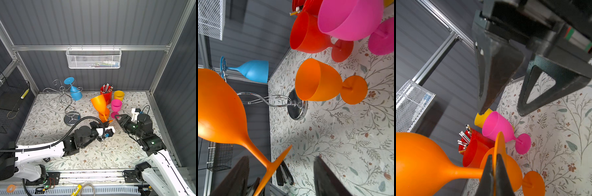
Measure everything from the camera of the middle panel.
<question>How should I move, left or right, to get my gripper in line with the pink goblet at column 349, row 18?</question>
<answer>Right</answer>
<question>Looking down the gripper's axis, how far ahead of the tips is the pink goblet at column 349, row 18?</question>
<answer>13.2 cm</answer>
